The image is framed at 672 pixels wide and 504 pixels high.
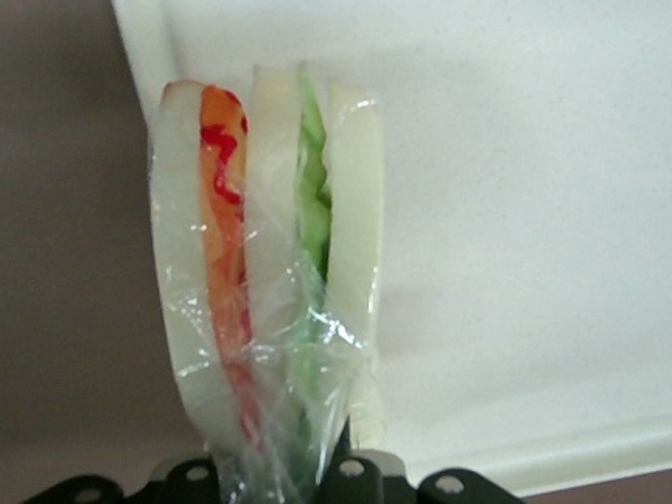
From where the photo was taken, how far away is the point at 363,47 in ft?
0.60

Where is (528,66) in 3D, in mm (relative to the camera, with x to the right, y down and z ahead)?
(62, -60, 188)

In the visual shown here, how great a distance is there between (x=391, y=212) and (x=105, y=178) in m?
0.10

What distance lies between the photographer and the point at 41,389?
23.3cm

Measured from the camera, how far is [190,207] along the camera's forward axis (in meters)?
0.12

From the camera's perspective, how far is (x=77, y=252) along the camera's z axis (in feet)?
0.69

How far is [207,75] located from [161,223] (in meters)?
0.08

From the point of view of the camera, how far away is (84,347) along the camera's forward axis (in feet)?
0.74

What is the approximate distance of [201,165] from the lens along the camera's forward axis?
0.407ft

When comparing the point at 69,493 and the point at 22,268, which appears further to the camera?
the point at 22,268

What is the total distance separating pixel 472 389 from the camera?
24.3 cm

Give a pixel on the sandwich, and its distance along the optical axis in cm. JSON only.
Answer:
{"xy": [266, 232], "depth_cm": 12.4}

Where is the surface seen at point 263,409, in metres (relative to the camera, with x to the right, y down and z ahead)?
(-0.014, 0.031, 0.120)

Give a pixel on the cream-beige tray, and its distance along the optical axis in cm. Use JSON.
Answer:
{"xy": [615, 78], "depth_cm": 19.2}

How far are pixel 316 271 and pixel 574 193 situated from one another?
0.12 m

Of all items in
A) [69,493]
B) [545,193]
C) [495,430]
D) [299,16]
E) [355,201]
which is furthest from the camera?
[495,430]

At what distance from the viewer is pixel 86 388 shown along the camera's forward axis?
23.4 centimetres

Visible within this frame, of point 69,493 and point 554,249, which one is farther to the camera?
point 554,249

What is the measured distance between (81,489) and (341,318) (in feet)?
0.19
